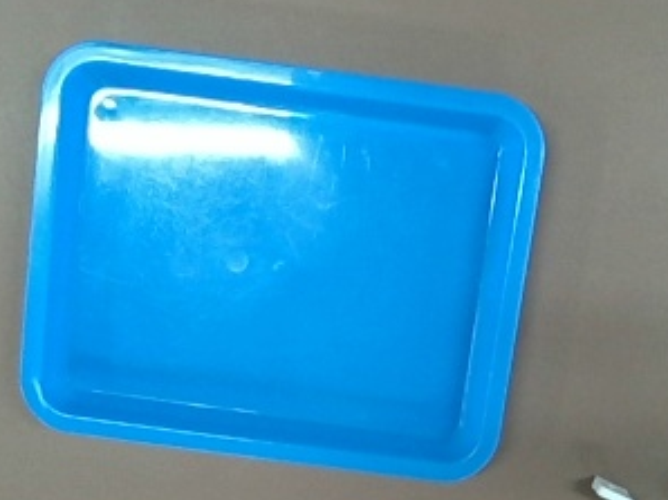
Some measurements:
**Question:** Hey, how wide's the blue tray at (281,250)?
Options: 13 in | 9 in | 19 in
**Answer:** 13 in

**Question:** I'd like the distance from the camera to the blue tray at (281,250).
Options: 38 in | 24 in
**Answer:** 24 in

